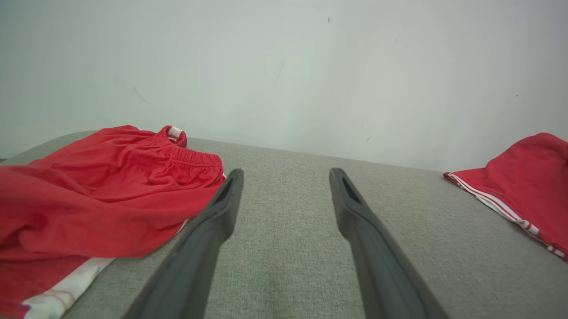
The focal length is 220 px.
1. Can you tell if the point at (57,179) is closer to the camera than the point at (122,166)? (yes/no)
yes
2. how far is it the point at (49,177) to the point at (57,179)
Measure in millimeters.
Somewhere around 5 millimeters.
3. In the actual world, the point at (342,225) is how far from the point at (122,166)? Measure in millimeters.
It comes to 228 millimeters.
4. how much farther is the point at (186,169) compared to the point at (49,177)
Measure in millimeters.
My estimate is 69 millimeters.
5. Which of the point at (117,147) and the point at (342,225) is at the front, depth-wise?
The point at (342,225) is nearer the lens.
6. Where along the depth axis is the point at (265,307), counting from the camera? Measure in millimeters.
Somewhere near 140 millimeters.
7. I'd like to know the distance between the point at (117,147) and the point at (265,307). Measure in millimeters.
Close to 211 millimeters.
